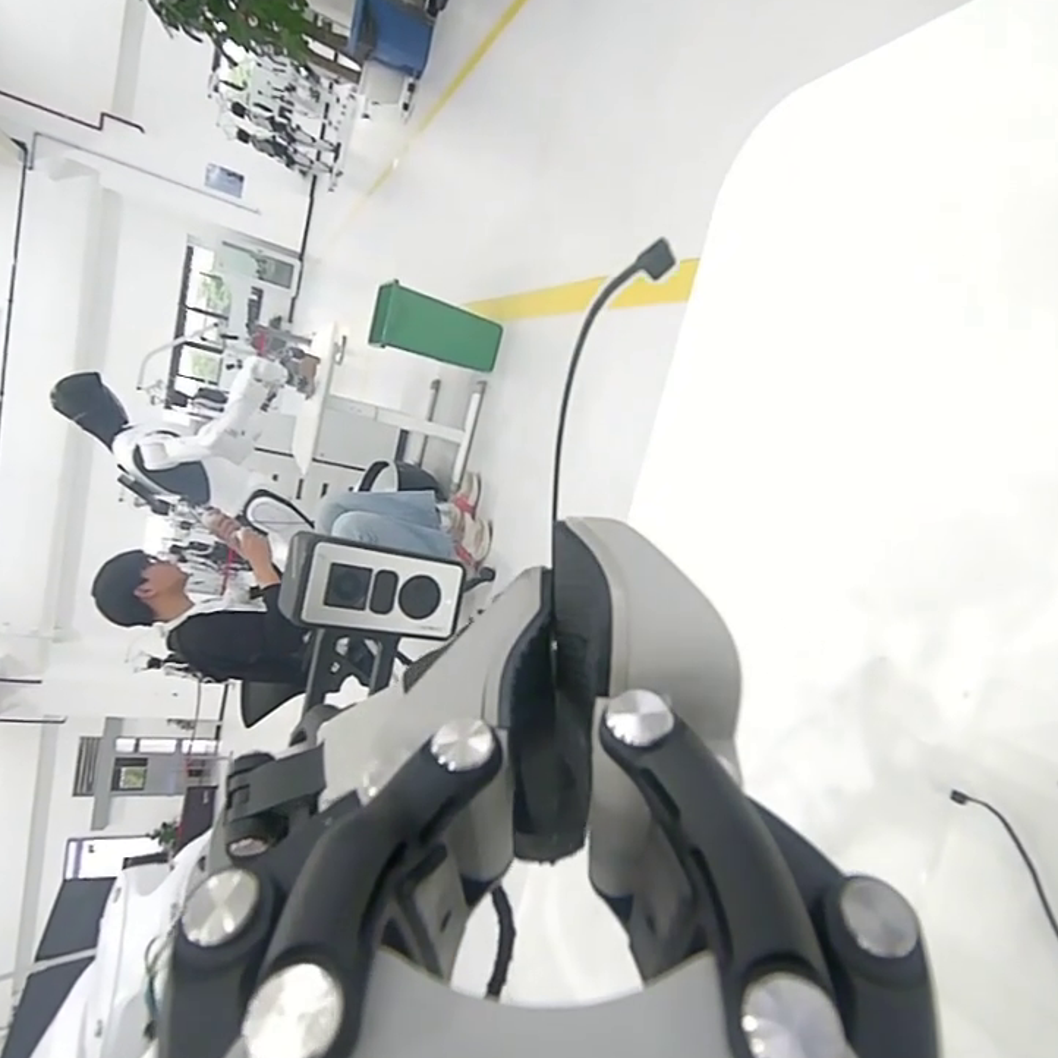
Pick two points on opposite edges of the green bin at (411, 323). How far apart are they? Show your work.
Real span ≈ 47.5 cm
Opposite edges: (374, 310), (499, 342)
Span in the image = sqrt((499 - 374)^2 + (342 - 310)^2) = 129 px
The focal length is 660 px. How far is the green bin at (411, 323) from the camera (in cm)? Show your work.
Distance = focal length * real span / span in the image = 660 * 47.5 / 129 = 243.0 cm
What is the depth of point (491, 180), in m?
2.90
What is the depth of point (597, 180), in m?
2.03
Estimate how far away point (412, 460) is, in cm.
311.6
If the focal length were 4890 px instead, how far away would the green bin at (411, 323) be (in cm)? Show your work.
Distance = focal length * real span / span in the image = 4890 * 47.5 / 129 = 1800.6 cm
